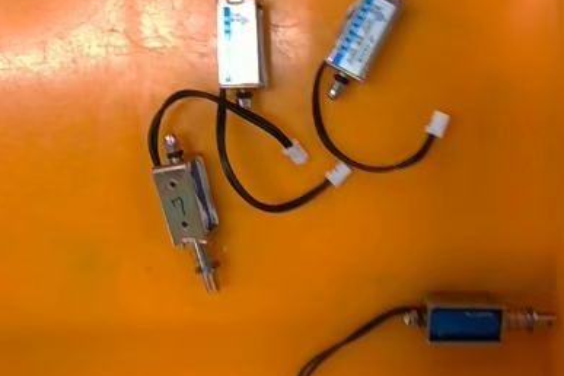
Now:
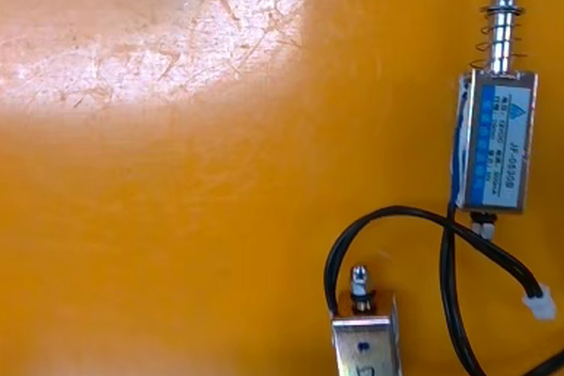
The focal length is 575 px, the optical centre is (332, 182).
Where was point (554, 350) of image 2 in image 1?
[316, 188]
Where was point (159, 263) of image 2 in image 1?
[46, 147]
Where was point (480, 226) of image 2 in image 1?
[241, 101]
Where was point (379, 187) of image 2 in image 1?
[183, 84]
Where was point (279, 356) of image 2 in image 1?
[133, 206]
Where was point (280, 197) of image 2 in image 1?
[119, 96]
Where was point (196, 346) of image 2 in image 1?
[77, 203]
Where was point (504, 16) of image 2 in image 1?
out of view
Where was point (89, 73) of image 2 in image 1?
out of view
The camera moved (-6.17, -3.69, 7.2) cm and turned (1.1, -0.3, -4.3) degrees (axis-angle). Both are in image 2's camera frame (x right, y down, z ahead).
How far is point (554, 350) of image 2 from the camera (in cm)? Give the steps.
In image 1: (316, 188)
Lens distortion: small
Corrected for the turn = (316, 188) rotated by (-1.1, 0.3, 4.3) degrees = (318, 198)
Disparity in x = 318 - 554 = -236 px
Pixels from centre = 318 - 332 = -14 px
Depth = (focal length · move right - pixels from centre · move ahead) / disparity = (575 · (-6.17) - (-14) · 7.2) / (-236) = (-3547.75 - (-100.8)) / (-236) = -3446.95 / (-236) = 14.6 cm
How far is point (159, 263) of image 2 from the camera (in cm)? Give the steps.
In image 1: (46, 147)
Lens distortion: small
Corrected for the turn = (46, 147) rotated by (-1.1, 0.3, 4.3) degrees = (53, 137)
Disparity in y = 137 - 263 = -126 px
Pixels from centre = 137 - 182 = -45 px
Depth = (focal length · move down - pixels from centre · move ahead) / disparity = (575 · (-3.69) - (-45) · 7.2) / (-126) = (-2121.75 - (-324)) / (-126) = -1797.75 / (-126) = 14.3 cm
